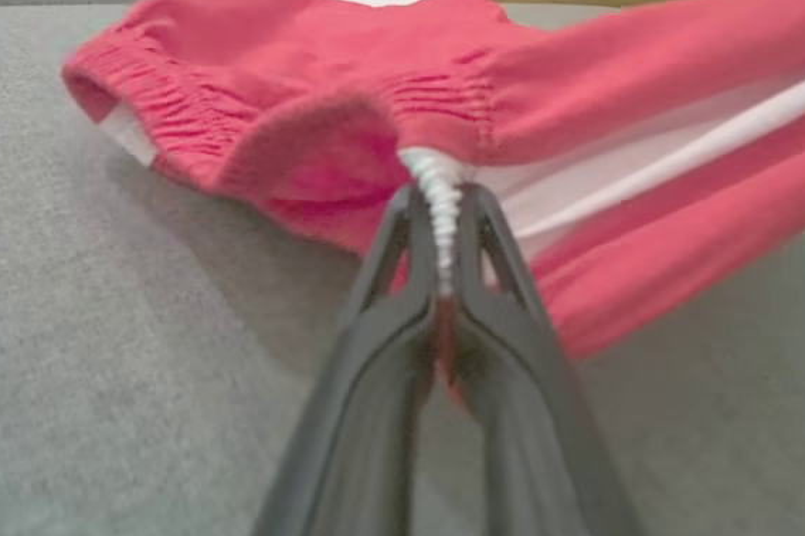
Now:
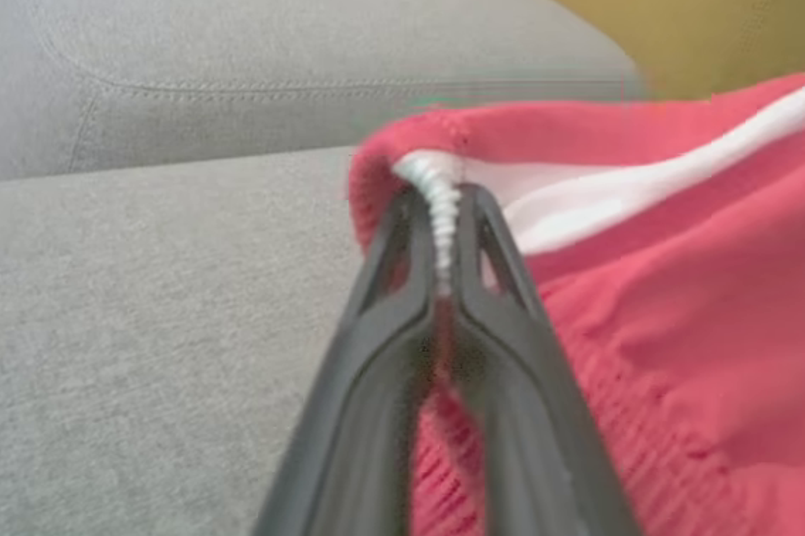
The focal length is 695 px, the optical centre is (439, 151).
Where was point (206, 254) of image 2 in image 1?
out of view
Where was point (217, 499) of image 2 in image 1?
out of view
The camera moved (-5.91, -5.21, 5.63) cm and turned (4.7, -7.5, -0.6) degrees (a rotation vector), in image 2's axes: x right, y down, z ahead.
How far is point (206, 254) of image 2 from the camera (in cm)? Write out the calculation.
In image 1: out of view, so can't triangulate
Depth by eye ≈ 22.8 cm
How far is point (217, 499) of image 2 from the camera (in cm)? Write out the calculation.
In image 1: out of view, so can't triangulate
Depth by eye ≈ 15.0 cm
